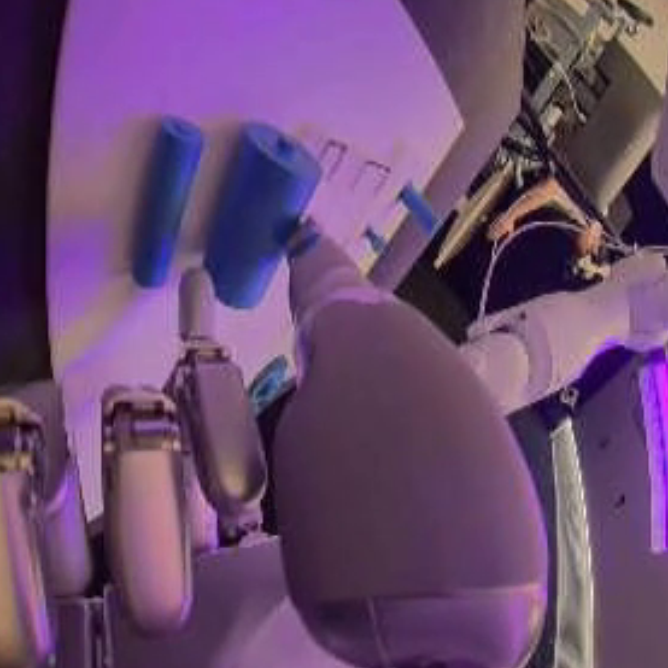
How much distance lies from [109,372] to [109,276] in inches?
2.14

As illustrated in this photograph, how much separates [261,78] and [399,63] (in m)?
0.098

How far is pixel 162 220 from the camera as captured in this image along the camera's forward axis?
91mm

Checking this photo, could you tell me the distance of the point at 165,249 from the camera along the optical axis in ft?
0.321

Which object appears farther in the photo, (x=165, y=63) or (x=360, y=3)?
(x=360, y=3)

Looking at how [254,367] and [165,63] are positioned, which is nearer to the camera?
[165,63]

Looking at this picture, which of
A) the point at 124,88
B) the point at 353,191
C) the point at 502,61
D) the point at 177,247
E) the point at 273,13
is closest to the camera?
the point at 124,88

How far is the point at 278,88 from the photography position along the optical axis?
0.367 ft

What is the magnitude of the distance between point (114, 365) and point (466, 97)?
34.8 centimetres

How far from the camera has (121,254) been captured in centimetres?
10.1

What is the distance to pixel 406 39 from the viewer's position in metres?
0.151

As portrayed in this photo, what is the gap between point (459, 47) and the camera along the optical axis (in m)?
0.203

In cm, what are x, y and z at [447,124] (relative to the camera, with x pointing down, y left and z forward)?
(-16.1, -11.5, 28.8)

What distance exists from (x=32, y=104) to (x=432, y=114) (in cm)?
26.7

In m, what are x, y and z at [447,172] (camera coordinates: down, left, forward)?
(-0.176, -0.161, 0.422)

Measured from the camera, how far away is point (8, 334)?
0.075m

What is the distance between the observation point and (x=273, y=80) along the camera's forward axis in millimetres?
107

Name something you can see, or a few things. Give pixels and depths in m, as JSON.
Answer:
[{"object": "thinner cylinder", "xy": [170, 198], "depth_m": 0.087}]
